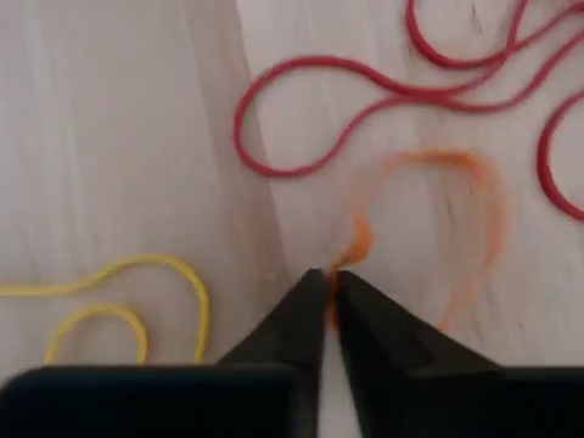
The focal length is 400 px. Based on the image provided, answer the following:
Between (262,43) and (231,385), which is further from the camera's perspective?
(262,43)

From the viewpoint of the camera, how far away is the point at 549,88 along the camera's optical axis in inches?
4.76

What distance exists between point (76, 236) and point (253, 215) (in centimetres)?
4.6

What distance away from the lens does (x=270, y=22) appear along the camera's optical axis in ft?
0.363

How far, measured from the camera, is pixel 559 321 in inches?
4.63

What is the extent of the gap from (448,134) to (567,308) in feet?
0.212

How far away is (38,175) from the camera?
0.100 meters

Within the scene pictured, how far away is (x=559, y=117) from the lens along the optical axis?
0.119 m

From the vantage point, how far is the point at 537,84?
0.390 feet

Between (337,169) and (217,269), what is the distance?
1.69 inches

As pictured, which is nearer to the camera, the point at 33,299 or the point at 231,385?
the point at 231,385

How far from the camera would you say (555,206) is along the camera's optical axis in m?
0.119

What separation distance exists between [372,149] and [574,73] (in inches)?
2.81

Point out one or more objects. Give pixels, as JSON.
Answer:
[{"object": "orange rubber band", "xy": [438, 219]}, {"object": "yellow band", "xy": [77, 316]}]

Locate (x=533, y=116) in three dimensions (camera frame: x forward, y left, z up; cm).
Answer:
(12.0, -7.4, 3.2)

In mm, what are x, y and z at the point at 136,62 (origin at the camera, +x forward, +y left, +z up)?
(105, 41, 42)

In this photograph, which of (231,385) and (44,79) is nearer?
(231,385)

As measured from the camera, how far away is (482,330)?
0.114 metres
